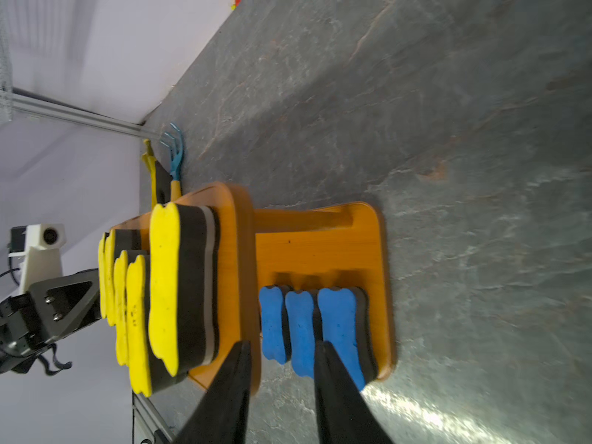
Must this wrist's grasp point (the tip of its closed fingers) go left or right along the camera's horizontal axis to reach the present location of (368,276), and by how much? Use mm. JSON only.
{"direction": "right", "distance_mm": 65}

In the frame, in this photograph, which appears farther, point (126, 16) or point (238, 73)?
point (126, 16)

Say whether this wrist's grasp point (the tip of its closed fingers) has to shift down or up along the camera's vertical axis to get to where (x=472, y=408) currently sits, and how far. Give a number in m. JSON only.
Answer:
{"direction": "down", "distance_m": 0.065}

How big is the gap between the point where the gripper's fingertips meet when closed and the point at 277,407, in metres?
0.25

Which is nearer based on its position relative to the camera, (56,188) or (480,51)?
(480,51)

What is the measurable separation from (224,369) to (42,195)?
32.19 inches

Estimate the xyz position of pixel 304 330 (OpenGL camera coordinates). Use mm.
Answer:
(7, -89, -223)

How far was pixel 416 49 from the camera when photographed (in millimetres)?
198

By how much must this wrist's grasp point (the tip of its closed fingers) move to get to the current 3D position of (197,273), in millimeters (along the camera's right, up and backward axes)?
(-38, 27, -13)

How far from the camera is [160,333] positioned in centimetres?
11.3

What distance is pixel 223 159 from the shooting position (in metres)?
0.39

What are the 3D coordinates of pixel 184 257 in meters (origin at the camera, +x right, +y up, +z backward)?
(-0.049, -0.014, -0.106)

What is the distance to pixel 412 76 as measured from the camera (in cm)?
20.0

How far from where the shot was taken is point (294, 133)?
0.933 feet

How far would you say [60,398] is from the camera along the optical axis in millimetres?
584

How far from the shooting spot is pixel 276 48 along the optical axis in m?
0.31

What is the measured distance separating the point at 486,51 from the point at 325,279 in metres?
0.20

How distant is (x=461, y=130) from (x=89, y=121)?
2.881ft

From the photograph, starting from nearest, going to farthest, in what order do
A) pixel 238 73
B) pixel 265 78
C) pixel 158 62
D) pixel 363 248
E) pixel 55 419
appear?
pixel 363 248 → pixel 265 78 → pixel 238 73 → pixel 158 62 → pixel 55 419

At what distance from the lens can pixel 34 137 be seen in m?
0.59

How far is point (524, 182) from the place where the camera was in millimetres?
157

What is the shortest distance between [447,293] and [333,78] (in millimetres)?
204

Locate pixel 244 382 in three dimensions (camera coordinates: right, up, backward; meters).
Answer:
(-0.019, -0.053, -0.088)

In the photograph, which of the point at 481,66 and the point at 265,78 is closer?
the point at 481,66

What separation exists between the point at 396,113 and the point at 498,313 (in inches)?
5.86

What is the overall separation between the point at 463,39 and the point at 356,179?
0.12 metres

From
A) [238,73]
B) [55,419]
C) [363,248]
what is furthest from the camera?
[55,419]
